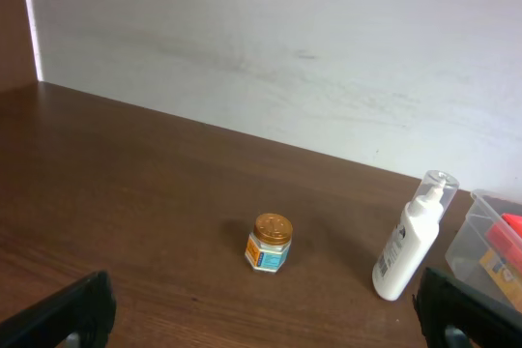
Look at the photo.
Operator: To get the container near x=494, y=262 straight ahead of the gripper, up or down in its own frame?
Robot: Down
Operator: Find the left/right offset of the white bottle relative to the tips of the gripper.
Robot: 0.13 meters to the right
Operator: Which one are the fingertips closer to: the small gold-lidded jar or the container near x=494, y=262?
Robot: The small gold-lidded jar
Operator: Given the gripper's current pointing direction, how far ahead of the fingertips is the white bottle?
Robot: 0.16 meters
